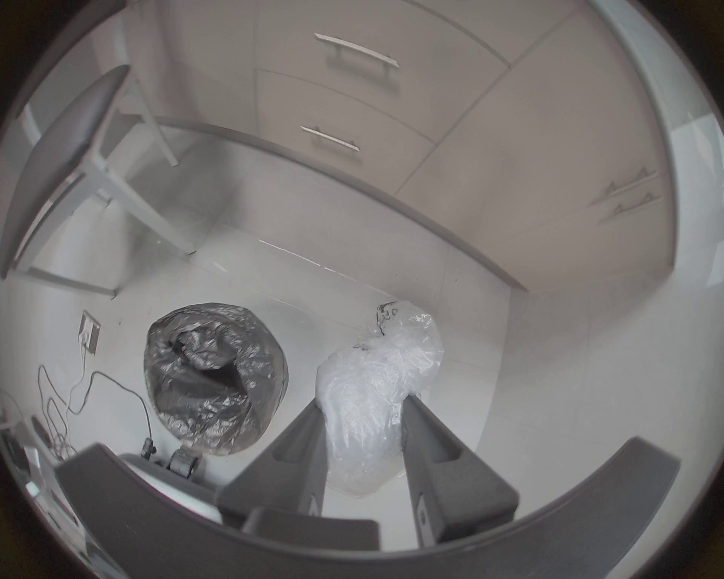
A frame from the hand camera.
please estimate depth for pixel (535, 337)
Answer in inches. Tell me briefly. Around 26 inches.
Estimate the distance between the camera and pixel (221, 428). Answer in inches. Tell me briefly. Approximately 9 inches.
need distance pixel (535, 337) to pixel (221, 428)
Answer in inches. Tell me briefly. Around 42 inches, point to point.
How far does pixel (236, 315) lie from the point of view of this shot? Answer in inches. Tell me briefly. Maybe 11 inches.
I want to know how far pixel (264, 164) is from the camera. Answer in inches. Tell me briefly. About 22 inches from the camera.
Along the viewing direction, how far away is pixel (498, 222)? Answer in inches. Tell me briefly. Maybe 19 inches.
